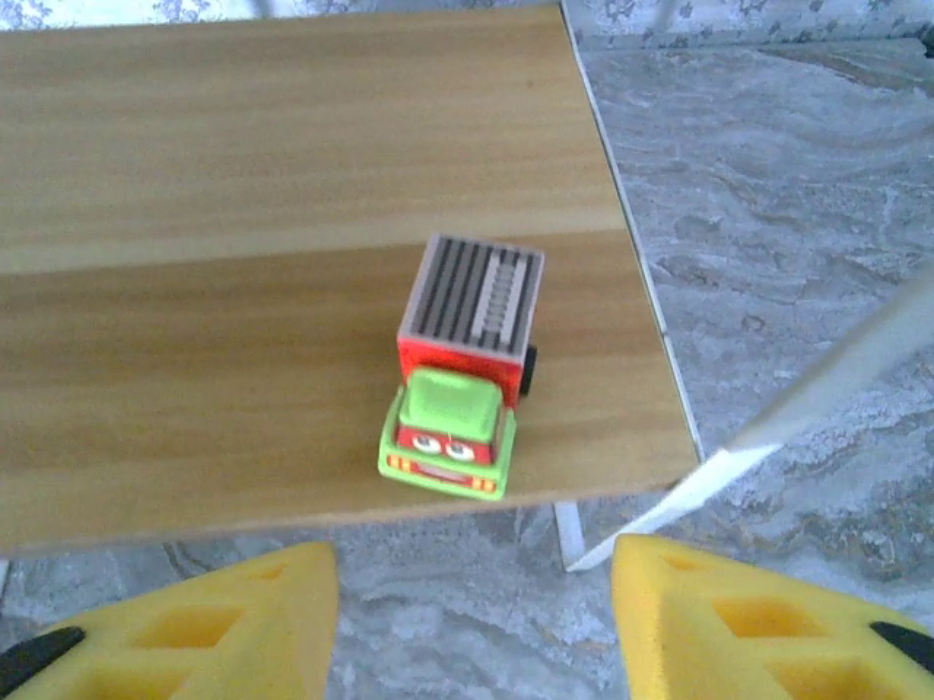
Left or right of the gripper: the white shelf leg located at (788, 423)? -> Right.
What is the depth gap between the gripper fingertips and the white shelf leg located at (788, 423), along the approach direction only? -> 1.5cm.
